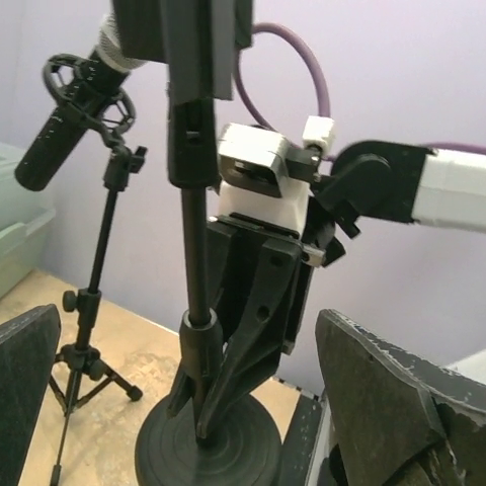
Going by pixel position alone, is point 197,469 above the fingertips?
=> No.
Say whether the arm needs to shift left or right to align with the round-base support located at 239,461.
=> Looks like right.
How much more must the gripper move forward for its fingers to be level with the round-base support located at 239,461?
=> Close to 0.4 inches.
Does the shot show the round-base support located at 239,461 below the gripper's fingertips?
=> Yes.
